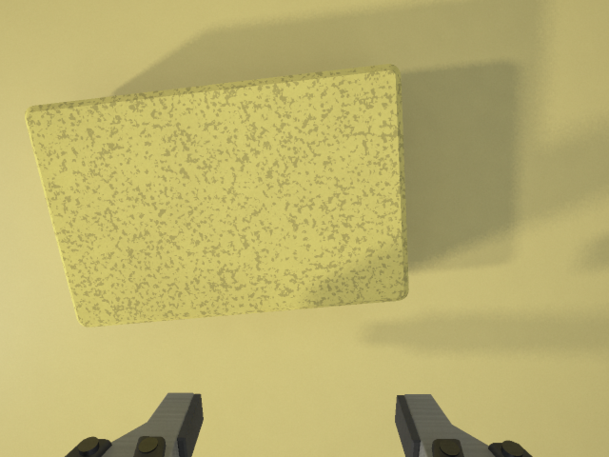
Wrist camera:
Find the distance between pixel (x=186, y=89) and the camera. 0.11 m
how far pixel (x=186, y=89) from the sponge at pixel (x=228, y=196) 0.03 m
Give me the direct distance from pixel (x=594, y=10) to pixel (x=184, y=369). 0.20 m
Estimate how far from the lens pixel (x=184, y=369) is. 0.16 m
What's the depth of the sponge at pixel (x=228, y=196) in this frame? 0.11 m
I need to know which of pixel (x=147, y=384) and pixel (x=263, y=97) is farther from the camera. pixel (x=147, y=384)
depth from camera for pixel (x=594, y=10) 0.13 m
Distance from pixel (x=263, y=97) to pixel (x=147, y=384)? 0.13 m
